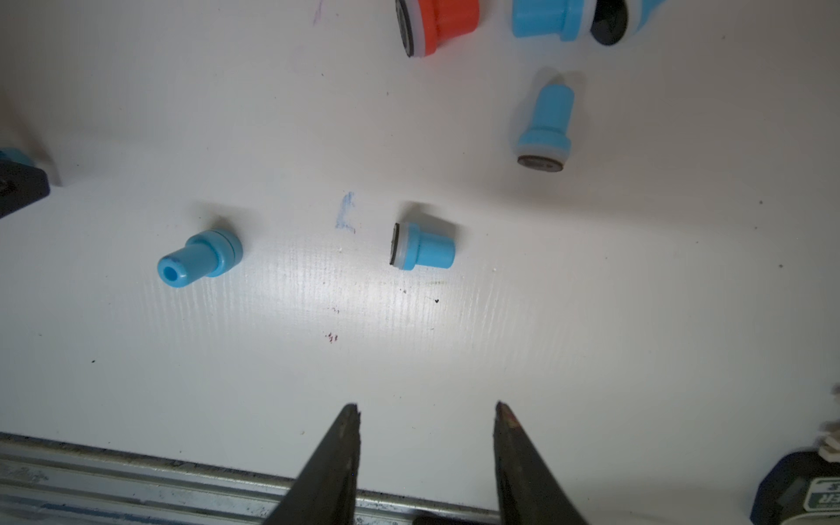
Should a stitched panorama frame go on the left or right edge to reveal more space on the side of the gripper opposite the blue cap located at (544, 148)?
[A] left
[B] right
A
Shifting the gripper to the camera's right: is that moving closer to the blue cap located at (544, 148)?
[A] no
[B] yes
B
